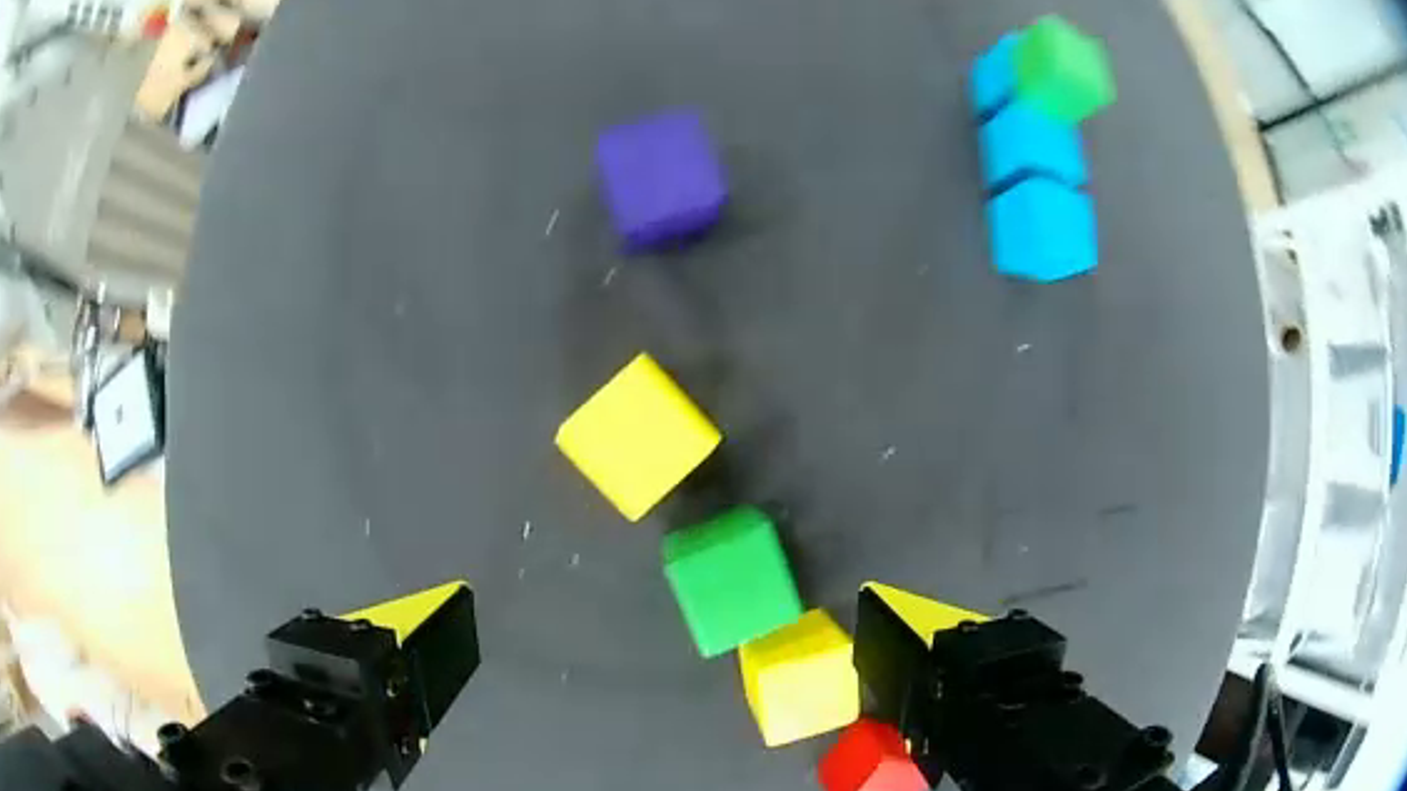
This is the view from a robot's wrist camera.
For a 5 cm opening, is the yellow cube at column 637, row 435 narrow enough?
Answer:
yes
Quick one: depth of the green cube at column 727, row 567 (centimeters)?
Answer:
12.9 cm
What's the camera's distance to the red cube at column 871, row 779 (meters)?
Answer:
0.135 m
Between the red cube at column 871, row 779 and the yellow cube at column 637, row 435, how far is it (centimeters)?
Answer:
13.8 cm
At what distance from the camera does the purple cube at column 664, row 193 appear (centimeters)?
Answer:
12.9 cm
